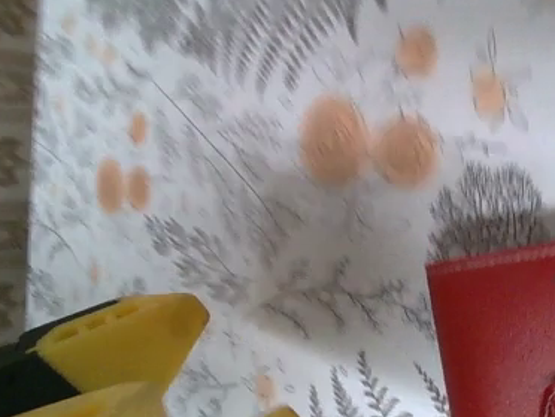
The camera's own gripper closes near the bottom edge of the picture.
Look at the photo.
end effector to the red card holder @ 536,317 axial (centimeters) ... 7.5
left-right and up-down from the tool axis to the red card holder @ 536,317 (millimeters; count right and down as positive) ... [53, 41]
